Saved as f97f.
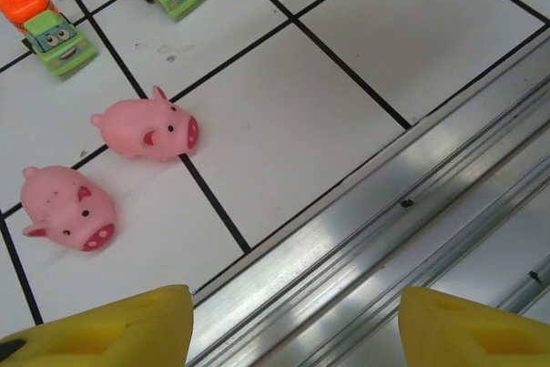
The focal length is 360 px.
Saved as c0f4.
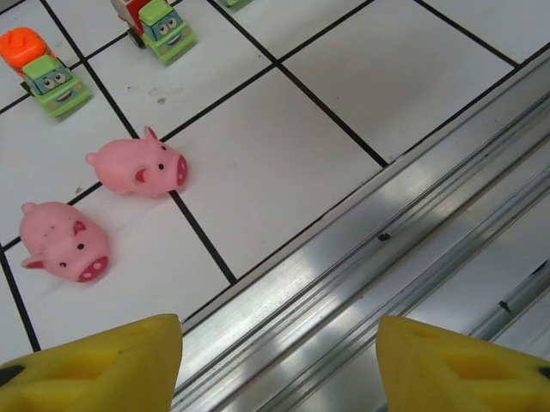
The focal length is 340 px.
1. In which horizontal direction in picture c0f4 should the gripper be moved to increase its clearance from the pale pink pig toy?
right
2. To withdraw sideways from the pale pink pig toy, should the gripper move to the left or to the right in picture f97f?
right
